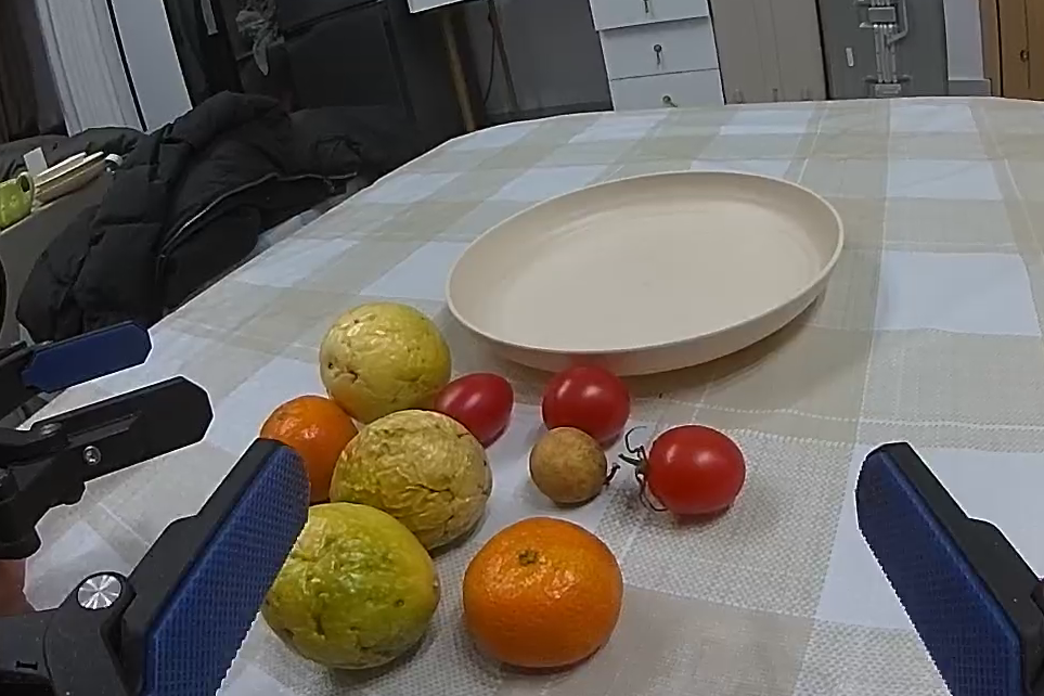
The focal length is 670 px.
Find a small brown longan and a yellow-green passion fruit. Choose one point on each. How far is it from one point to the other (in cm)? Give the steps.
Small brown longan: at (569, 466), depth: about 21.3 cm
Yellow-green passion fruit: at (352, 585), depth: about 14.8 cm
Offset in the image plane: about 5.6 cm
Depth offset = 21.3 - 14.8 = 6.5 cm
Distance = sqrt(offset in the image plane^2 + depth offset^2) = sqrt(5.6^2 + 6.5^2) = 8.6 cm
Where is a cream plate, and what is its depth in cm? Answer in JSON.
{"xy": [813, 222], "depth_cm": 34.4}
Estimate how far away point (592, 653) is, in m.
0.16
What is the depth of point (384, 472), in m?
0.19
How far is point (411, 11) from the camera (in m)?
2.24
